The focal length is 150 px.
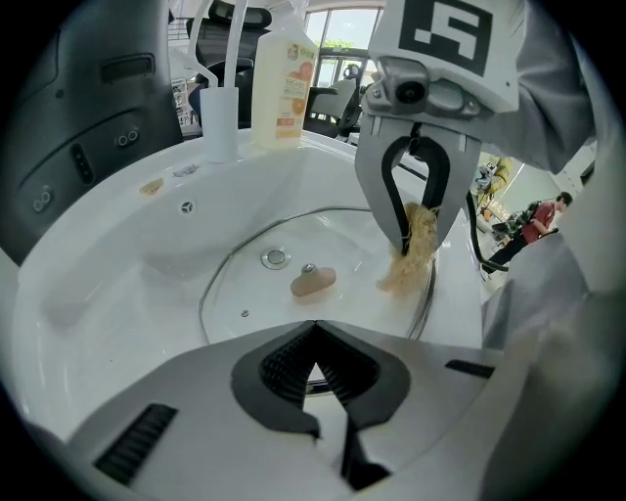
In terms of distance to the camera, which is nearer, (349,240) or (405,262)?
(405,262)

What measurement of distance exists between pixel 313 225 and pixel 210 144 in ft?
0.871

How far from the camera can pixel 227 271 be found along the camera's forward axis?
25.1cm

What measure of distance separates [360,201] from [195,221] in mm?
314

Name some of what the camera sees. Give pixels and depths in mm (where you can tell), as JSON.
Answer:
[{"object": "soap bottle", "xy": [284, 83]}, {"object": "sponge", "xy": [411, 259], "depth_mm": 94}, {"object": "knob", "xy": [314, 284], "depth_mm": 231}, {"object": "lid", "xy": [254, 294], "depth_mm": 240}, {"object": "drain", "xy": [274, 257], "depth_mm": 297}, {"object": "white pump dispenser", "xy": [220, 107]}]

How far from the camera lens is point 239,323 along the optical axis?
19.7 cm

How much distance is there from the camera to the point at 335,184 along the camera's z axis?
318 mm

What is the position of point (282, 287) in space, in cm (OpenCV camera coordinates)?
(-5.5, 6.9, 26.1)

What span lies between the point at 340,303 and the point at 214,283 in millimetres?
225

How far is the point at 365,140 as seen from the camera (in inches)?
3.77

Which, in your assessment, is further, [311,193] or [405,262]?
[311,193]

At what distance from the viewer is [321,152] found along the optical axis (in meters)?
0.301

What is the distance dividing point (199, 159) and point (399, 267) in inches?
12.51

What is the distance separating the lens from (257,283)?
25.5 centimetres

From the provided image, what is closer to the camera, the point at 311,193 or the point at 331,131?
the point at 311,193

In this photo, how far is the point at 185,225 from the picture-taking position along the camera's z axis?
0.587 ft

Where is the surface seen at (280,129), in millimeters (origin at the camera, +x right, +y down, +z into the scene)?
(-61, -224, 229)

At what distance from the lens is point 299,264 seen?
298mm
